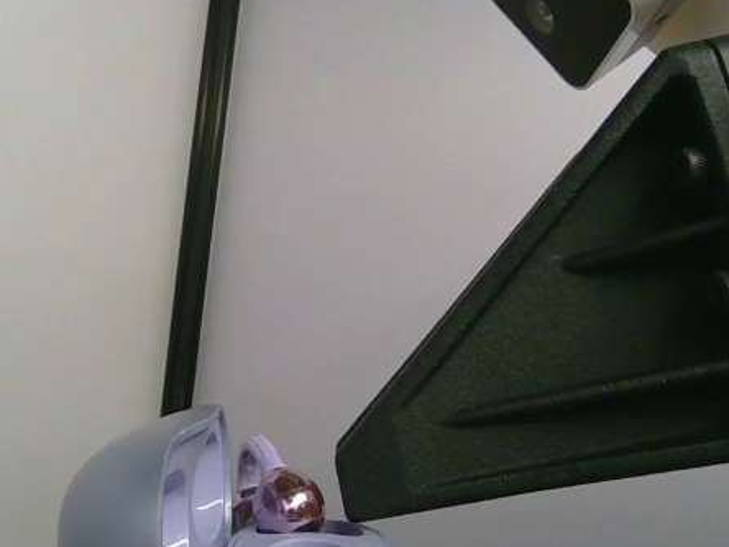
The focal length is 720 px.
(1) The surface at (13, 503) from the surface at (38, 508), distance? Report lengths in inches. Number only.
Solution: 1.3
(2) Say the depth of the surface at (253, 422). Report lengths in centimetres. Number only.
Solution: 84.1
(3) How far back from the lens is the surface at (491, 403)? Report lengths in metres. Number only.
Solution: 0.127
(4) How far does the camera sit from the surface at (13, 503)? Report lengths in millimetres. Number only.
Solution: 717
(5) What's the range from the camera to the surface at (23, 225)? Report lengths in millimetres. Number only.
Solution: 699
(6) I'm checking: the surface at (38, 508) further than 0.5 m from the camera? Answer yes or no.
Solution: Yes
